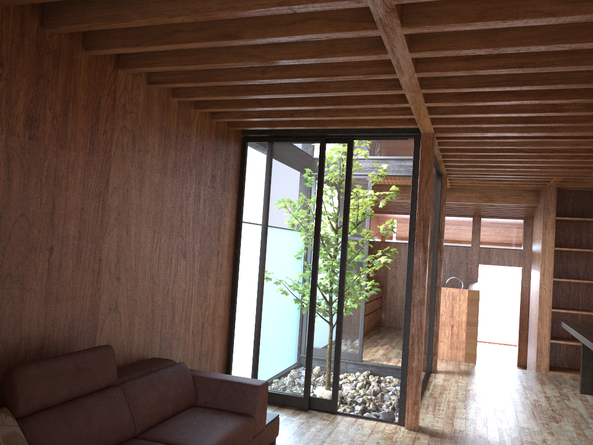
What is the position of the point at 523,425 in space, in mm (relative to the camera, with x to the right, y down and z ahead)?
(1790, 1640, 4209)

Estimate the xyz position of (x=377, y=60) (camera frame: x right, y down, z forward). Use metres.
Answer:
(0.39, -0.89, 2.78)

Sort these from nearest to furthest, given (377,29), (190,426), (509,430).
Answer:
(377,29), (190,426), (509,430)

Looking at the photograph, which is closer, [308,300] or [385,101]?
[385,101]

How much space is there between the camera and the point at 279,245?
4393mm

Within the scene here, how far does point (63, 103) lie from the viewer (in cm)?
258

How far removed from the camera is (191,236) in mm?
3815

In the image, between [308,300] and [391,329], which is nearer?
[308,300]

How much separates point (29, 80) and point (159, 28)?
0.66 m

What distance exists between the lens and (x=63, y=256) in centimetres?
263

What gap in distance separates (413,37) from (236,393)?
2284 mm

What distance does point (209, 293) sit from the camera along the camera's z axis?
4.12 metres

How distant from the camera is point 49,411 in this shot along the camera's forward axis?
7.39ft

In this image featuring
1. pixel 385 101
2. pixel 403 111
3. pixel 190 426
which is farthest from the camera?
pixel 403 111

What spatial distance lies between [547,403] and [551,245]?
2167 millimetres

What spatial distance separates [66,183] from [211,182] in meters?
1.52

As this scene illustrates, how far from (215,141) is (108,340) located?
5.88ft

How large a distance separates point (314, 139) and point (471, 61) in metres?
1.89

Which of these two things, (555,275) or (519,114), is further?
(555,275)

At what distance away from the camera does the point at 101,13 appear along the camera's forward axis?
7.66ft

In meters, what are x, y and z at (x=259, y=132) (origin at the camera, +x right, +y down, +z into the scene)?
(-0.39, -0.81, 4.48)

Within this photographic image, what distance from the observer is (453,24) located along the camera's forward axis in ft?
6.94

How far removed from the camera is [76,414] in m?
2.35
